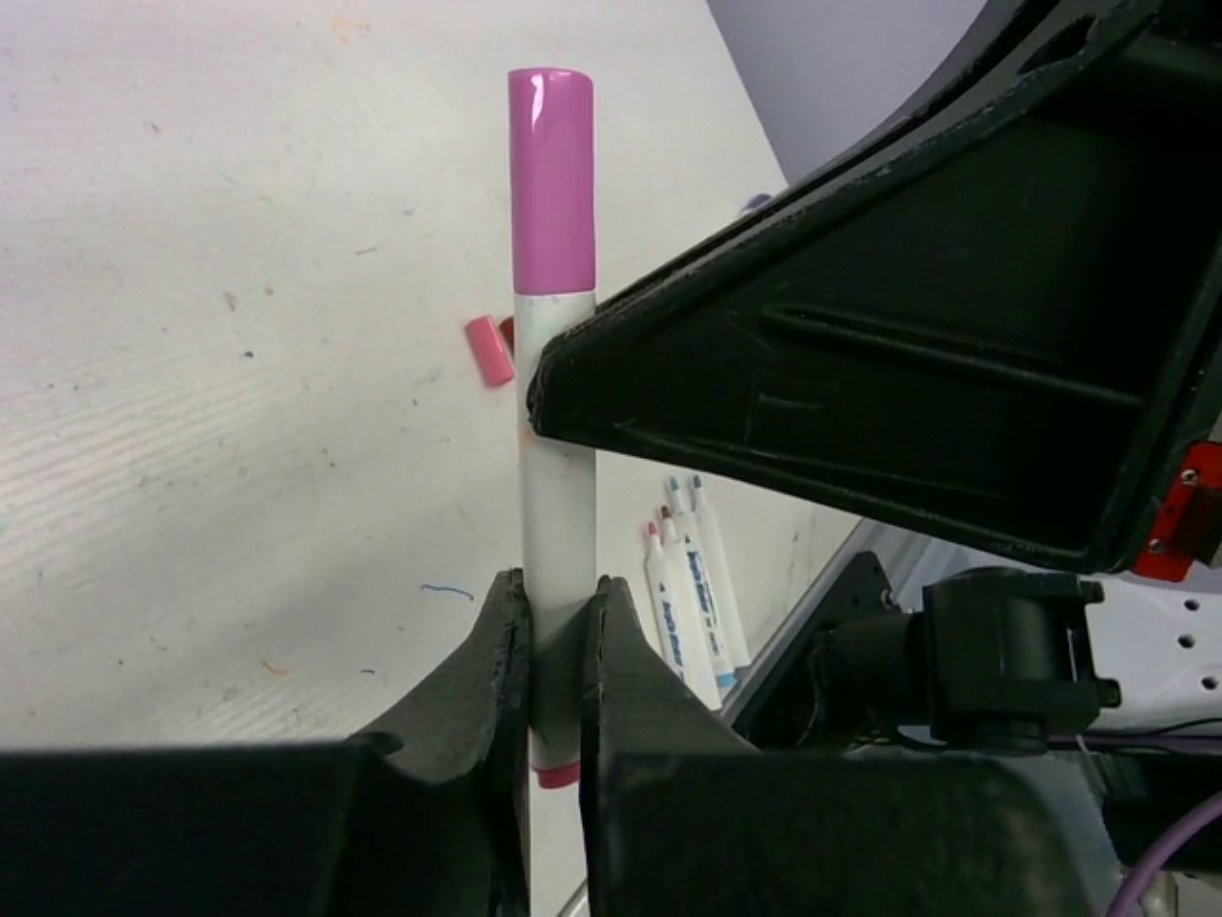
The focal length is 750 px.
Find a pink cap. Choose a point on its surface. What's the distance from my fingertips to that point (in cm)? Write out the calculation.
Where the fingertips would meet: pixel (581, 587), depth ≈ 14.8 cm
Pink cap: pixel (548, 100), depth ≈ 9.9 cm
Forward = object depth - fingertip depth = 9.9 - 14.8 = -4.9 cm
Right of the fingertips ≈ -0.2 cm
Down from the fingertips ≈ -7.3 cm
Total distance = sqrt(forward^2 + right^2 + down^2) = sqrt((-4.9)^2 + (-0.2)^2 + (-7.3)^2) = 8.8 cm
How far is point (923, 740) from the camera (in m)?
0.401
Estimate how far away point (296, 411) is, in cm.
27.1
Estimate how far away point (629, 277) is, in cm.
42.2
